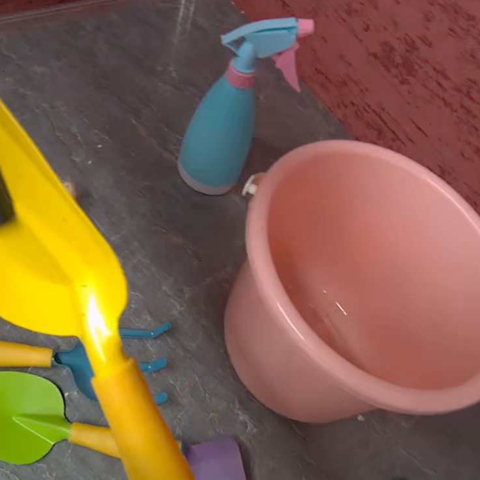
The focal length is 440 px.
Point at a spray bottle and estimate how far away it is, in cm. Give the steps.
Location: (216, 143)
Opposite edges: (211, 194), (276, 19)
Apparent size = √((276 - 211)² + (194 - 19)²) = 187 px
True size ≈ 19.4 cm
Depth = focal length · true size / apparent size = 440 · 19.4 / 187 = 45.6 cm
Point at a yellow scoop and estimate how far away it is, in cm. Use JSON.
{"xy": [39, 267], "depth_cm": 15.1}
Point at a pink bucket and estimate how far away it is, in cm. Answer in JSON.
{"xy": [372, 303], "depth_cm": 45.7}
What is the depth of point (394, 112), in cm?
63.2
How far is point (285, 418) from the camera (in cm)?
44.4
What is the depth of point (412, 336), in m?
0.404
